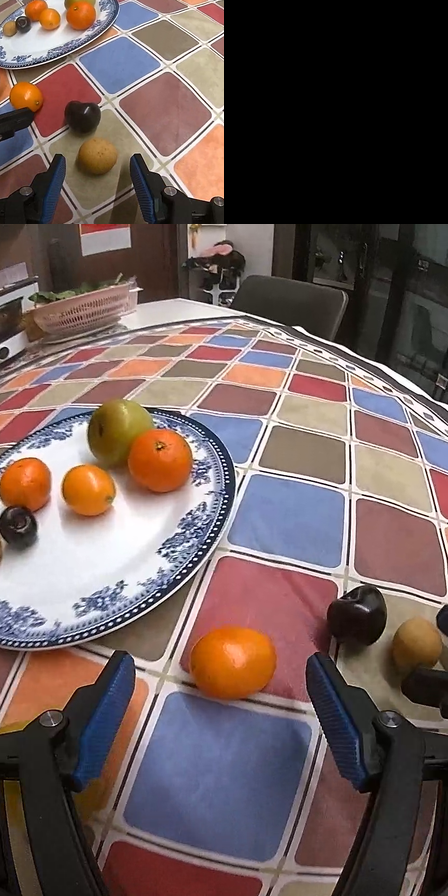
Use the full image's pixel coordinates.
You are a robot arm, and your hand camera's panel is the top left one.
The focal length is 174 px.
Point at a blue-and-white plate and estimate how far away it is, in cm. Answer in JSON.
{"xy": [27, 53], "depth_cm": 20.9}
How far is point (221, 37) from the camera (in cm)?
18.4
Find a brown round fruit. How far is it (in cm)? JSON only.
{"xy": [97, 155], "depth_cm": 11.7}
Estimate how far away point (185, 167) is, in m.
0.123
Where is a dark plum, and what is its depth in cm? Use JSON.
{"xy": [82, 116], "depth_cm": 13.4}
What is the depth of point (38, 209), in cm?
6.7
